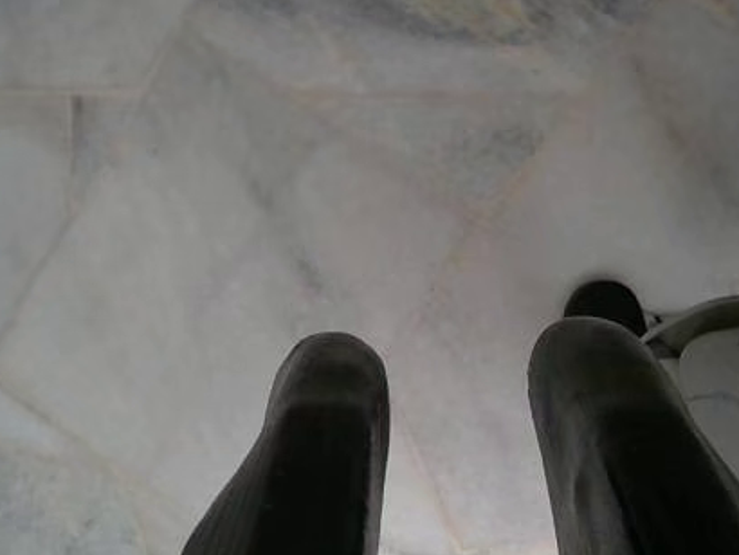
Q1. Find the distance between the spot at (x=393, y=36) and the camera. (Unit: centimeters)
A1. 64.8 centimeters.

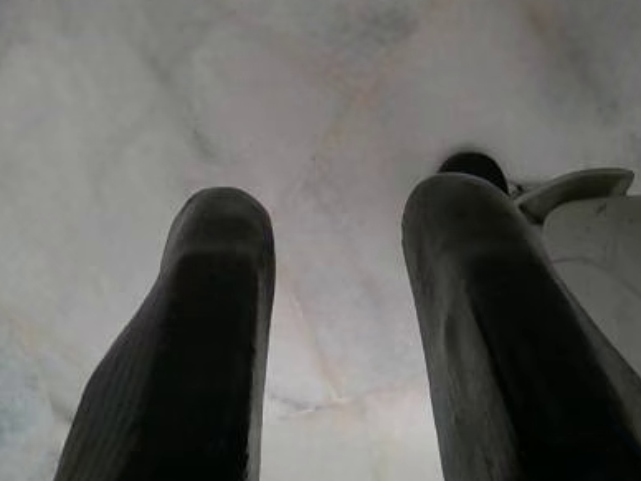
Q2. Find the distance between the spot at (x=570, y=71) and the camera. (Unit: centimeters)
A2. 60.7 centimeters.

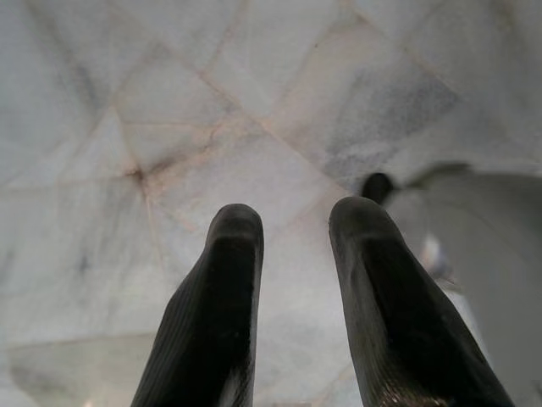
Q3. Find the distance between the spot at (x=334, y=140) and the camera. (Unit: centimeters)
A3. 61.6 centimeters.

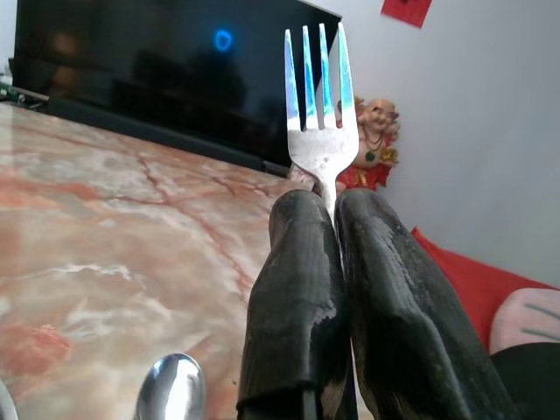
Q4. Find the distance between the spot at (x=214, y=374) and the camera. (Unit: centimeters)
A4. 26.5 centimeters.

